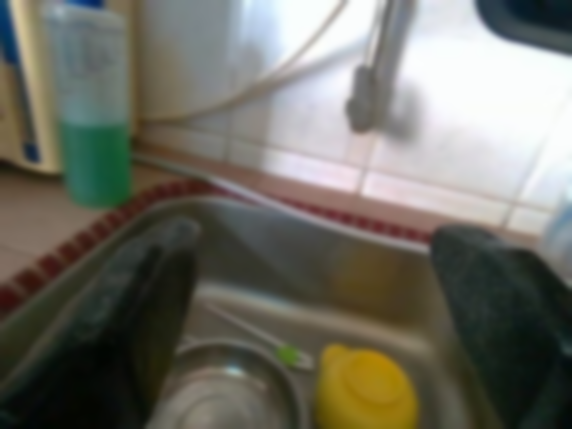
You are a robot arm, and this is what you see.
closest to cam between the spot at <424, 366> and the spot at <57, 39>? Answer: The spot at <57, 39> is closest.
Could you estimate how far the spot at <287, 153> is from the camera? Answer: Approximately 48.4 cm.
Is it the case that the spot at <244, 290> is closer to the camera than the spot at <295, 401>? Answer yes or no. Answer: no
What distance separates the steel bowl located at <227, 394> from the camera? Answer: The depth is 37.8 cm.
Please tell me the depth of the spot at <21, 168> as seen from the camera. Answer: It's roughly 38.6 cm from the lens.
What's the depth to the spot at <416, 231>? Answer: 42.4 cm, roughly.
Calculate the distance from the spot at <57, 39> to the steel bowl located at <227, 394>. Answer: I'd say 36.0 cm.
